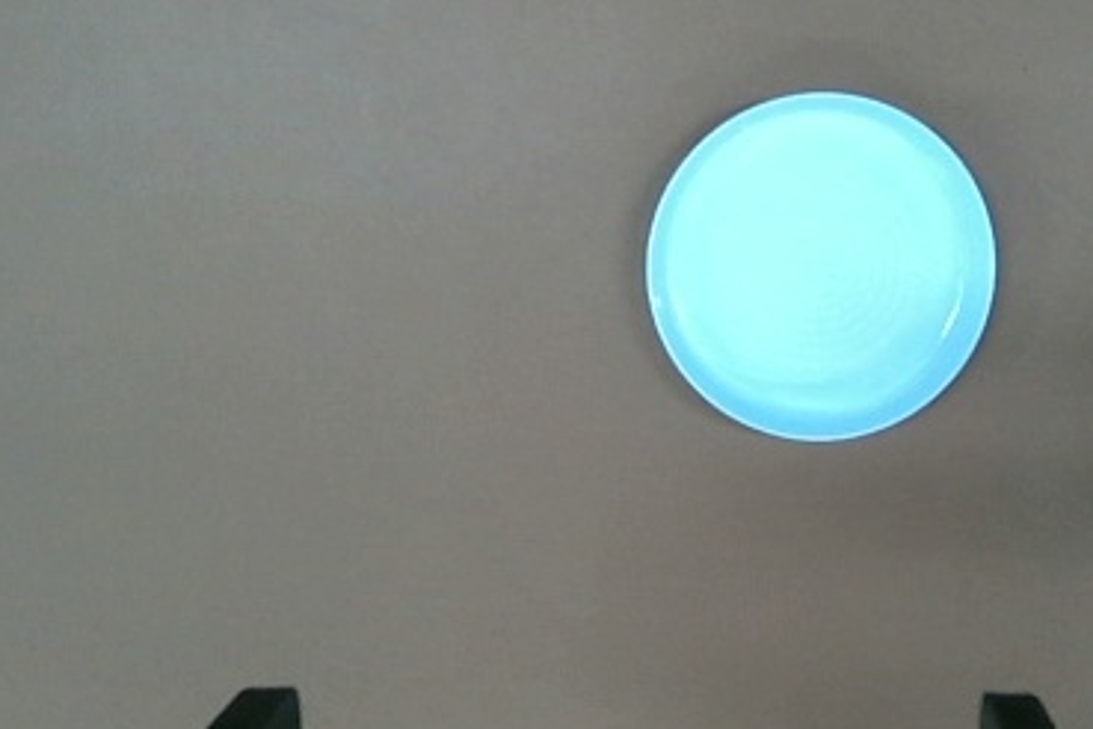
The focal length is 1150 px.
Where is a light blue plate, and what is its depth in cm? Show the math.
Pixel: (824, 253)
Edge pixels: (820, 93), (820, 440)
Apparent size = 440 − 93 = 347 px
Physical size ≈ 18.6 cm
Distance from the camera = focal length × physical size / apparent size = 1150 × 18.6 / 347 = 61.6 cm
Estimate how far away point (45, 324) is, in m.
0.630
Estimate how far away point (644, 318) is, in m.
0.633
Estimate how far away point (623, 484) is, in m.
0.643
